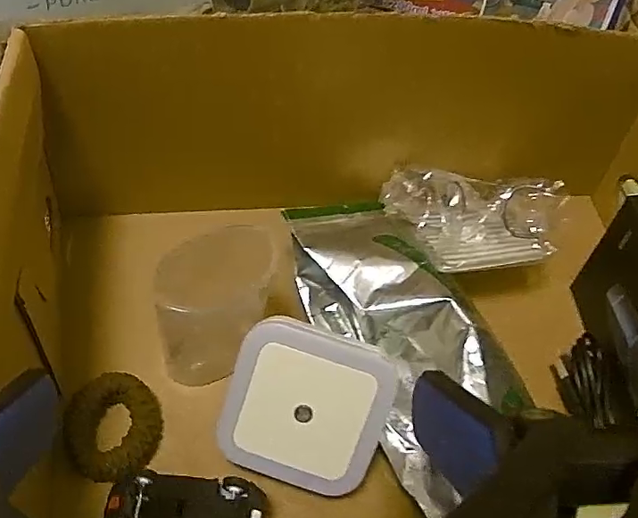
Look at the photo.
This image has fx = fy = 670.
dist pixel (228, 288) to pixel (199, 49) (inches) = 4.0
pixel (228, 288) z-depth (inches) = 10.4
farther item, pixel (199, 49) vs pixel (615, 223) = pixel (615, 223)
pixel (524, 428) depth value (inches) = 4.0
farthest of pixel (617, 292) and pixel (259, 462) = pixel (617, 292)
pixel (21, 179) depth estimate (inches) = 9.1
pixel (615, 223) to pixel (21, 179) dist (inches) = 10.7
